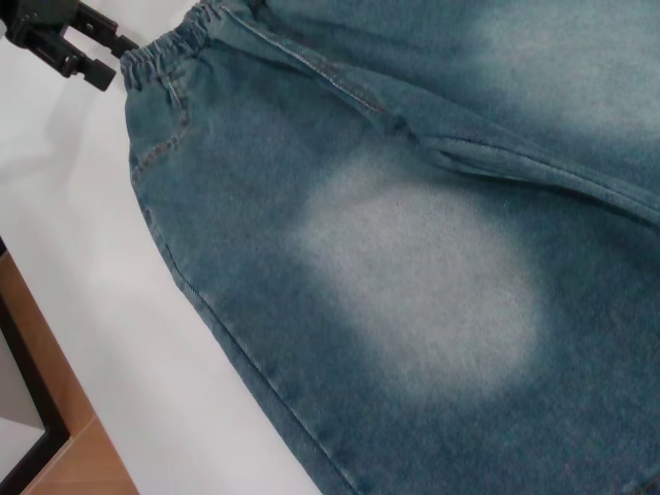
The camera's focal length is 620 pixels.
**Tell me the distance from the camera to pixel x=157, y=236.
[a] 447 millimeters [b] 1142 millimeters [c] 715 millimeters**
a

**How much distance separates the camera from pixel x=289, y=273?
[a] 211 millimeters [b] 656 millimeters [c] 372 millimeters [d] 119 millimeters**
c

**Is distance camera to pixel x=39, y=184 smaller than 260 millimeters?
[a] Yes [b] No**
b

**Of the two, pixel x=5, y=363 and pixel x=584, y=320, which one is farther back?
[a] pixel x=5, y=363 [b] pixel x=584, y=320**
a

**Tell me how far it is between pixel x=157, y=236 and pixel x=504, y=367.
[a] 553 millimeters [b] 267 millimeters**
b

